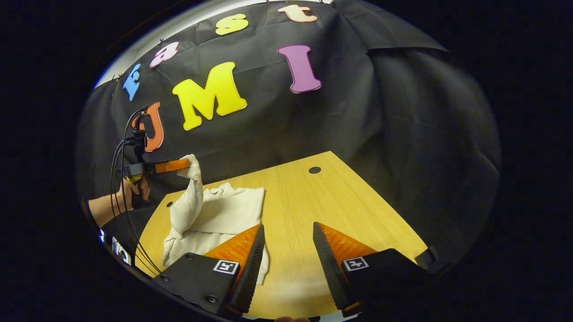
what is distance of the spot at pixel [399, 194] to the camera It's about 63.5 cm away.
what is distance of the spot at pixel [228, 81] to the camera It's about 51.3 cm away.
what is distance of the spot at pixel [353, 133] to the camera It's about 72.3 cm away.
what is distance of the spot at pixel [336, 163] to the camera It's about 62.4 cm away.
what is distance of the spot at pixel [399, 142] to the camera It's about 58.3 cm away.
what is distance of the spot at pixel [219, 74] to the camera It's about 48.7 cm away.
